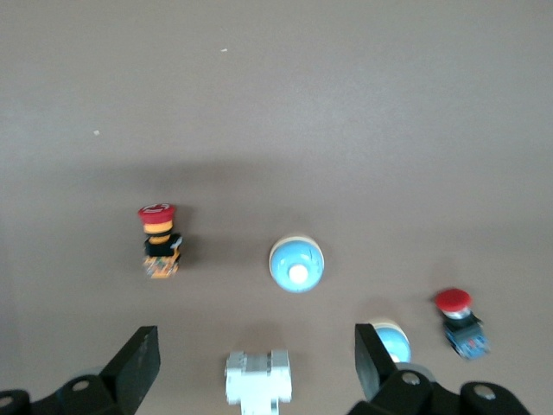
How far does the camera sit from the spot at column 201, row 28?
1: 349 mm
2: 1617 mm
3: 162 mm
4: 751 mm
1
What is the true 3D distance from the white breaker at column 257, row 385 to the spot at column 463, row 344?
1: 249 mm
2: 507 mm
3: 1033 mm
1
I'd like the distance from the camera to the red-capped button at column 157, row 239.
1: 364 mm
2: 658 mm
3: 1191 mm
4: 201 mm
1
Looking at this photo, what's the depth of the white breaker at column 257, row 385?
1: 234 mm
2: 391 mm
2
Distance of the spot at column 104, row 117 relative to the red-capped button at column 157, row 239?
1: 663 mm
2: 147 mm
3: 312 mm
2
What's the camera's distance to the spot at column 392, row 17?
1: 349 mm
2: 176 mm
1
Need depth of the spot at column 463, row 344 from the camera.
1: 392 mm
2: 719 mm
1
